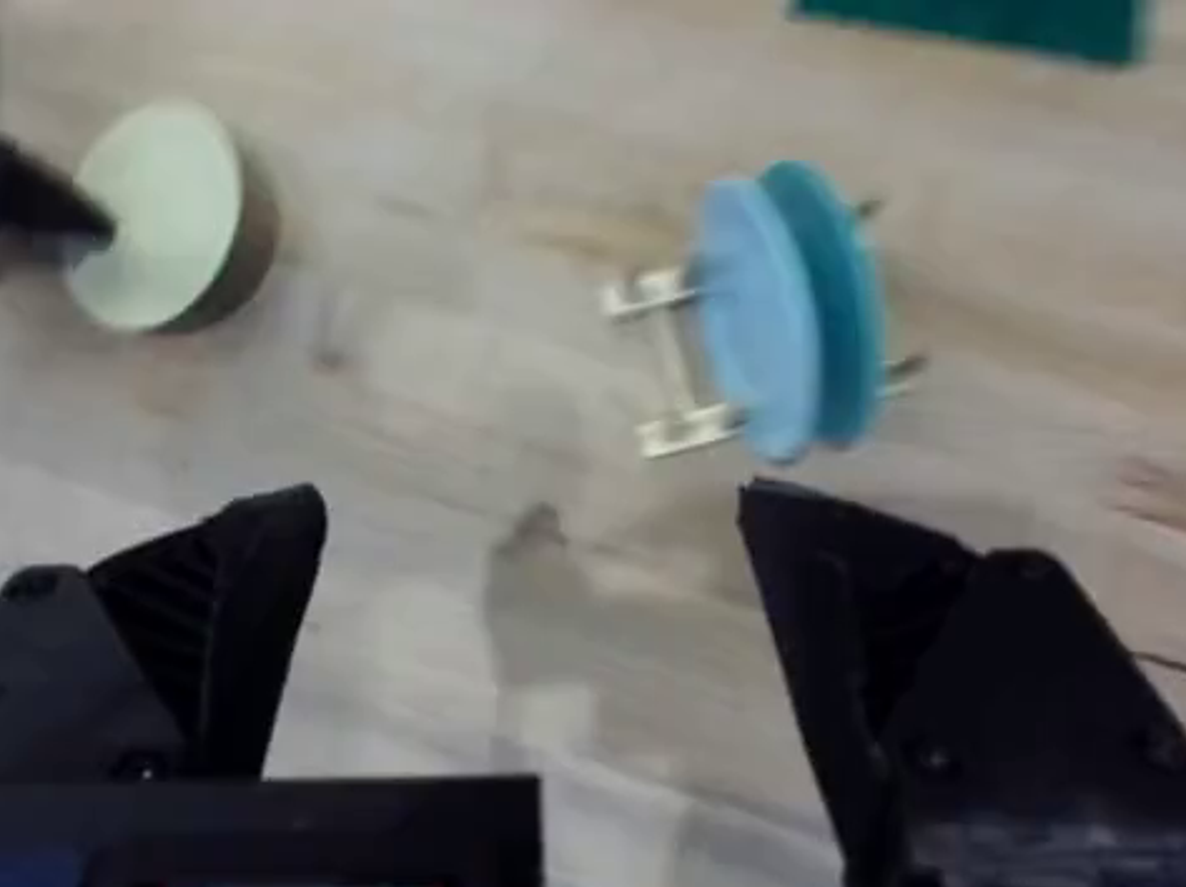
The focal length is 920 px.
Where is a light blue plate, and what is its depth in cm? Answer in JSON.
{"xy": [755, 309], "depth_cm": 35.4}
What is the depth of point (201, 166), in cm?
44.3
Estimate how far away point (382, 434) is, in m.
0.44
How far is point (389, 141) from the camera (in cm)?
46.3
